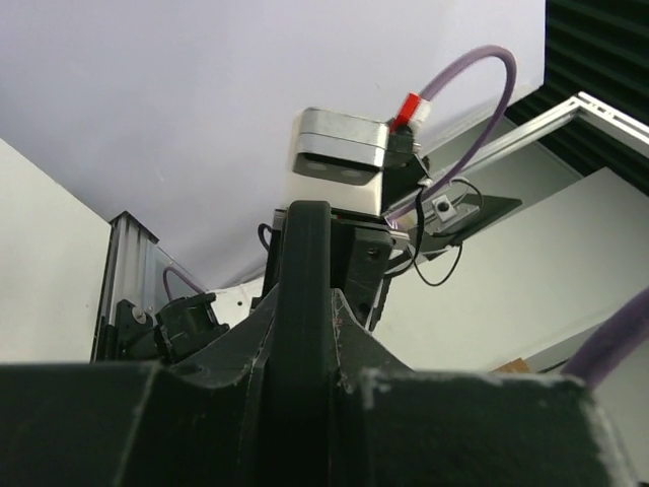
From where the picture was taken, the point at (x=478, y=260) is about 2.749 m away.
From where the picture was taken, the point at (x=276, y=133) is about 0.769 m away.
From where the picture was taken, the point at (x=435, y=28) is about 0.750 m away.
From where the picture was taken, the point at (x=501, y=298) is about 2.517 m away.
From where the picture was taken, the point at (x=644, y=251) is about 2.377 m away.
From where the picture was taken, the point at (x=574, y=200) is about 2.763 m away.
